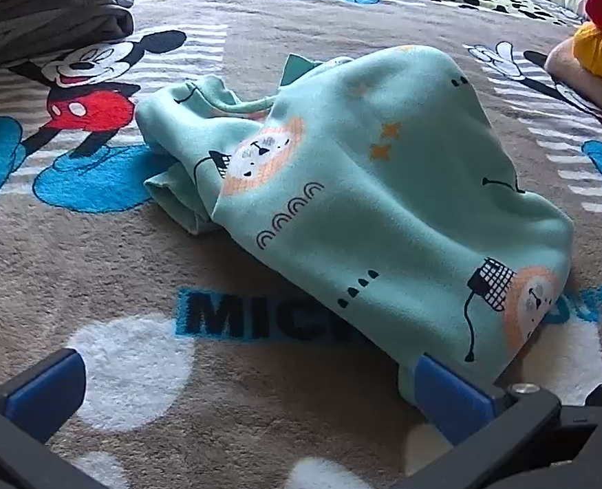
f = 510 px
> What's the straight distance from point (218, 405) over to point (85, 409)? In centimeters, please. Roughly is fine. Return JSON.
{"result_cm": 7}
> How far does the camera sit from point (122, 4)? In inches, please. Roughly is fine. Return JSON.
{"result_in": 21}
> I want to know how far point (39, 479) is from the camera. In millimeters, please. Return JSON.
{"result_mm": 61}
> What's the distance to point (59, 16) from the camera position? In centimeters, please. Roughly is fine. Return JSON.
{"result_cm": 49}
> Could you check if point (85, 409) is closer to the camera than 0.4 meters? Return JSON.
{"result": true}
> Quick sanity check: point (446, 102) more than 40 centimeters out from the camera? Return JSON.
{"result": false}
